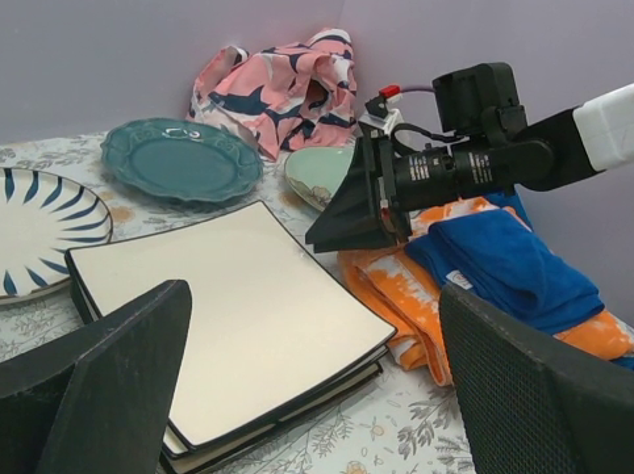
Please verify whether the lens is less than 10 inches from pixel (x=292, y=243). Return a boolean. False
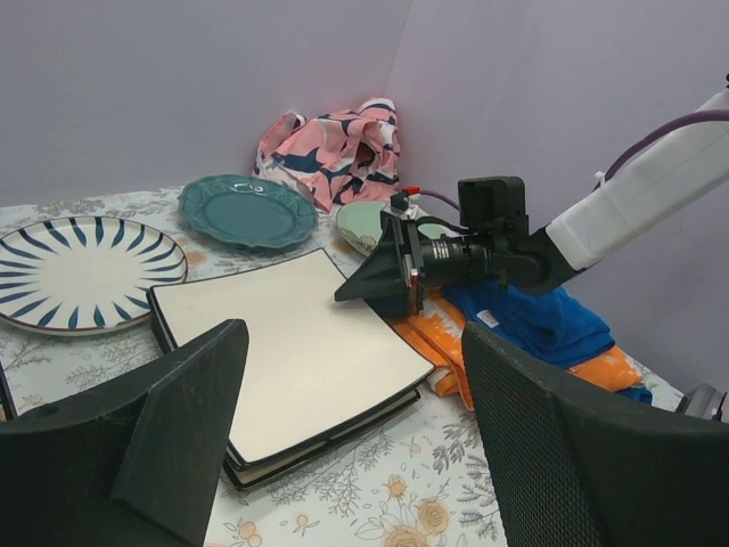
Please verify whether the lens is less than 50 inches from pixel (x=87, y=95). Return a boolean. True
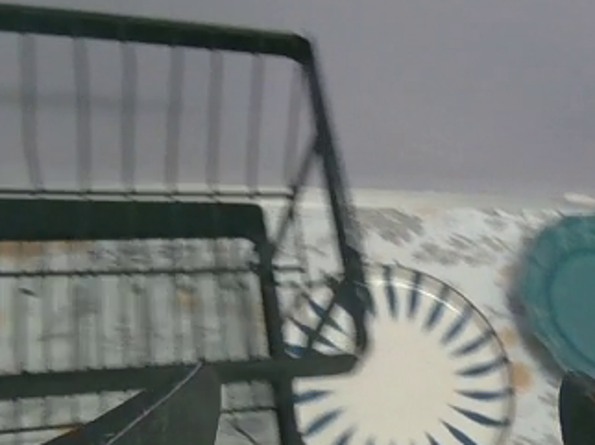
Please verify whether the lens is less than 10 inches from pixel (x=198, y=281). Return a boolean. False
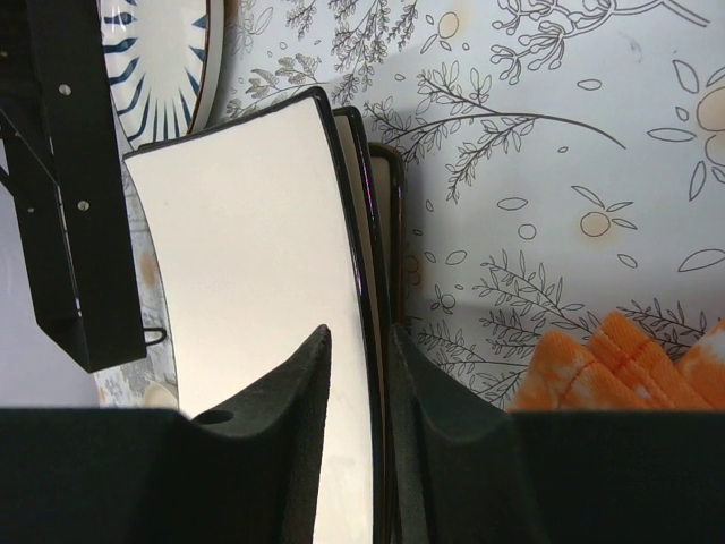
Please verify whether the lens is less than 10 inches from pixel (x=441, y=256). Return a boolean. True
